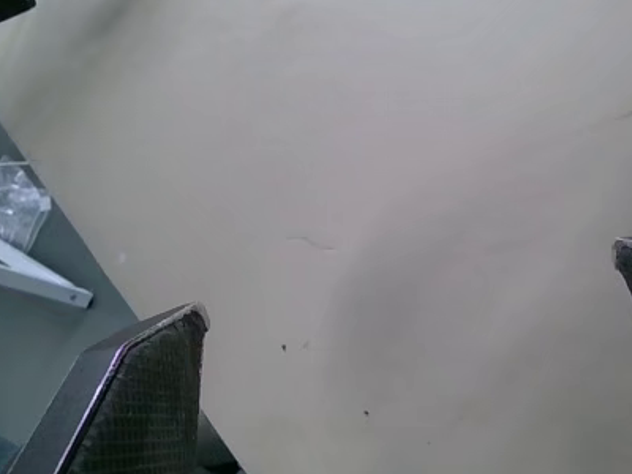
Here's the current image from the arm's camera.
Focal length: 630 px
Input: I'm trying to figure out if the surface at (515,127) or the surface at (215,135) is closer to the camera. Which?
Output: The surface at (515,127)
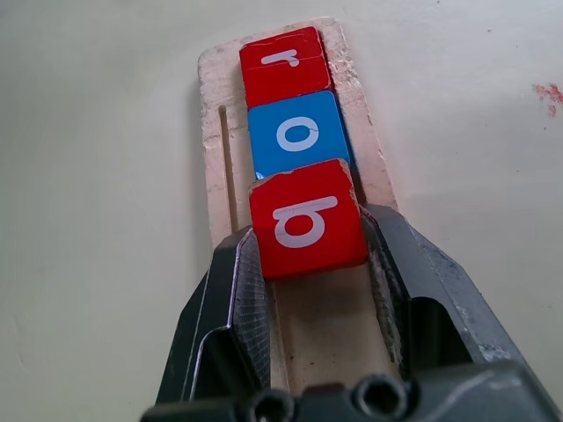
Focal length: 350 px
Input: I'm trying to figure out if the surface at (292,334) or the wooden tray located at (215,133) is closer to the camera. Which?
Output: The surface at (292,334)
